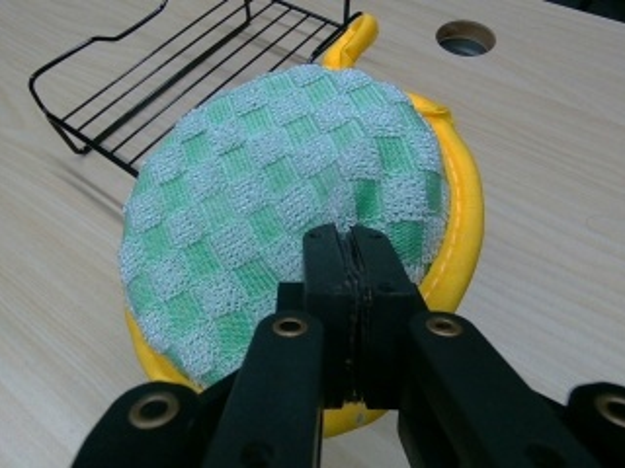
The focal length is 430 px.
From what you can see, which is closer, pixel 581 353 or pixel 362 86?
pixel 362 86

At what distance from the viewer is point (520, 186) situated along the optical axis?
284 mm

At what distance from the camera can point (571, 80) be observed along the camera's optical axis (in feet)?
1.088

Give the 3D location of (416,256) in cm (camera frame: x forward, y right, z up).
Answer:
(11.9, 2.9, -0.6)

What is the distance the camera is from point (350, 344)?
80 millimetres

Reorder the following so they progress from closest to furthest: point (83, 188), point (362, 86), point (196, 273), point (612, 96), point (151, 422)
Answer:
point (151, 422)
point (196, 273)
point (362, 86)
point (83, 188)
point (612, 96)

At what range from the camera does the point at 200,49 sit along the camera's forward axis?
0.372 m

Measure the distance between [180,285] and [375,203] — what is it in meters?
0.061

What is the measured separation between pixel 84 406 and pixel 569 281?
0.280m

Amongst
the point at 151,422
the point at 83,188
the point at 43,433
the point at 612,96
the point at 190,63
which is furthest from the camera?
the point at 190,63

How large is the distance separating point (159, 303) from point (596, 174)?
29.2cm

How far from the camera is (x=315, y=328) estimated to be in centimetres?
7.1

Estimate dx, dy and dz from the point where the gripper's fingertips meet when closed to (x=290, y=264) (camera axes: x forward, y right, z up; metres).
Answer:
(0.002, -0.013, -0.002)

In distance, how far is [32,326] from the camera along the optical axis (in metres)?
0.248

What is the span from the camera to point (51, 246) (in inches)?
10.87

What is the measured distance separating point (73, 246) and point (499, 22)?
38.8cm

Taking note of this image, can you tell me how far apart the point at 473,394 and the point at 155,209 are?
11.6 cm

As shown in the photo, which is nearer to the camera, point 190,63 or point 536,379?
point 536,379

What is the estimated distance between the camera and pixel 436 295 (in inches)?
5.01

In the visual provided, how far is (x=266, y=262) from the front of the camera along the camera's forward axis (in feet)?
0.383

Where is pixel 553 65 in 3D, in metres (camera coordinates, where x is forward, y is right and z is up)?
(0.342, 0.193, 0.136)

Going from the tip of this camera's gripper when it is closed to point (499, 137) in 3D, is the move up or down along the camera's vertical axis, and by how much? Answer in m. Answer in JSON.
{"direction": "up", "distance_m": 0.076}

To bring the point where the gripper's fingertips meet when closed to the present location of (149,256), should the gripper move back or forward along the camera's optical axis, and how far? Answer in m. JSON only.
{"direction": "forward", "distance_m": 0.021}

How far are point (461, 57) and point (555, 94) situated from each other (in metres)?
0.078

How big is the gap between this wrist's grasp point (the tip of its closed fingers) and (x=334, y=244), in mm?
17

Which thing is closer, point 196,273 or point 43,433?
point 196,273

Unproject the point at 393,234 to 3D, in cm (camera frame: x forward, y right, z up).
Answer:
(11.6, 2.2, 0.0)
